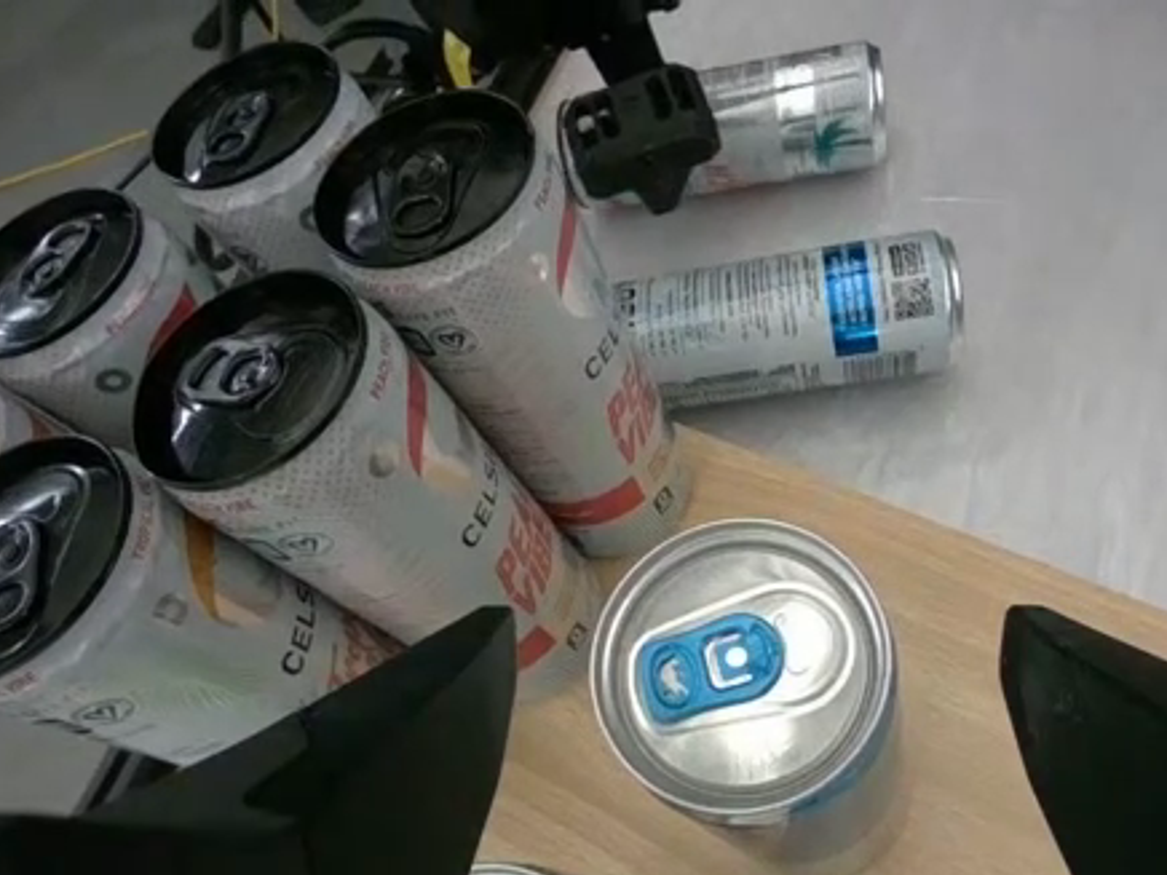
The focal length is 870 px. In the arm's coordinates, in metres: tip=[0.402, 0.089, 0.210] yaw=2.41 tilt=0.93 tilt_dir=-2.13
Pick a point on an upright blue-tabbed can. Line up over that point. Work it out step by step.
Upright blue-tabbed can: pixel (742, 699)
Spot straight below the gripper: (786, 722)
Gap right in the picture ≈ -0.007 m
Gap up in the picture ≈ 0.005 m
Picture right, in the arm's axes = (cos(yaw), sin(yaw)) = (cos(2.41), sin(2.41)) = (-0.744, 0.668)
Picture up, in the arm's axes = (-sin(yaw), cos(yaw)) = (-0.668, -0.744)
Move = gap right * picture right + gap up * picture up = -0.007 * (-0.744, 0.668) + 0.005 * (-0.668, -0.744) = (0.002, -0.008) m
New position = tip + move = (0.402, 0.089) + (0.002, -0.008) = (0.404, 0.081) m
Distance to move = sqrt(0.002^2 + (-0.008)^2) = 0.008 m
Lined up before the move (within 0.02 m)? 0.008 < 0.02, so yes
